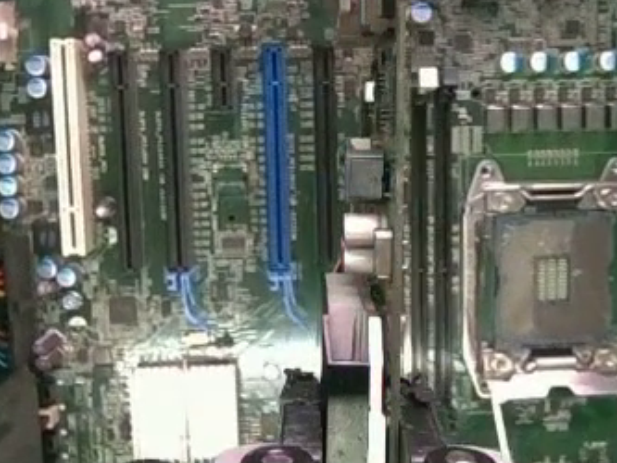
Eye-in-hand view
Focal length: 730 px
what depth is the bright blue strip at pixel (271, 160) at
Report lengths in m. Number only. 0.295
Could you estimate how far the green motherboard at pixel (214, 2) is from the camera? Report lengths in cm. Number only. 29.0
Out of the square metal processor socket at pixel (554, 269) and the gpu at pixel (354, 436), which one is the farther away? square metal processor socket
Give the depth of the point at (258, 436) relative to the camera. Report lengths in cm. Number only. 32.1
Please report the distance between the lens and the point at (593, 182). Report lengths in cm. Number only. 30.3
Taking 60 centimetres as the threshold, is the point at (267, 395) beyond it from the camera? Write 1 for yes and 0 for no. 0
